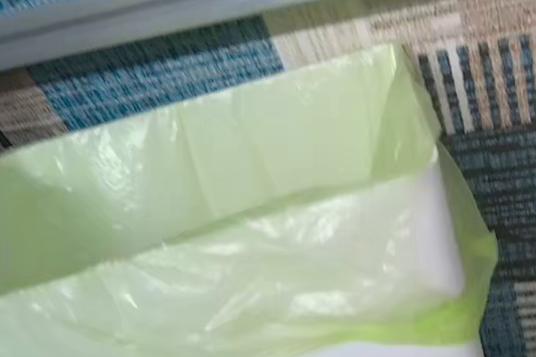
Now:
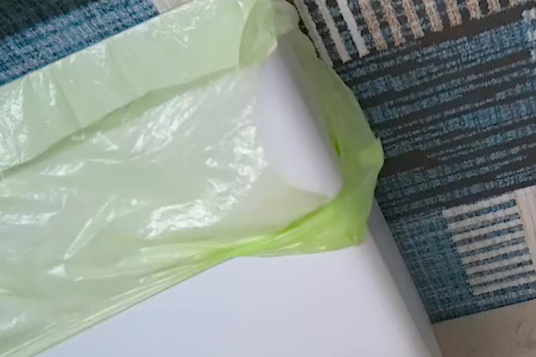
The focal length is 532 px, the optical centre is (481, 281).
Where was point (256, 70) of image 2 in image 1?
[418, 180]
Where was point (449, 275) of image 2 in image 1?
[508, 346]
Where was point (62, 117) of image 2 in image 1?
[178, 153]
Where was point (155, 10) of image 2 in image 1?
[281, 64]
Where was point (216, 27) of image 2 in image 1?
[338, 90]
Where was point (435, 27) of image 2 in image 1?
out of view
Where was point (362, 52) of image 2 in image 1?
[468, 129]
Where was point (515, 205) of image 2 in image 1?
out of view
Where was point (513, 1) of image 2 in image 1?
out of view
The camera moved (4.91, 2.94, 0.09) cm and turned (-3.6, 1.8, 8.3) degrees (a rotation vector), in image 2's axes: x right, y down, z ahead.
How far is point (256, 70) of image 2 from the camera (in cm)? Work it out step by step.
In image 1: (418, 180)
Lens distortion: small, but non-square pixels can throw off triangulation
Depth by eye ≈ 20.5 cm
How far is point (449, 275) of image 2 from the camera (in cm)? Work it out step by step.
In image 1: (508, 346)
Lens distortion: small
Without the rotation = (508, 346) rotated by (3.6, -1.8, -8.3) degrees = (498, 309)
Shift in x = 498 - 449 = 49 px
Pixels from centre = 498 - 481 = 17 px
Depth = (focal length · move right - pixels from centre · move ahead) / shift = (532 · 4.91 - 17 · 0.09) / 49 = (2612.12 - 1.53) / 49 = 2610.59 / 49 = 53.3 cm
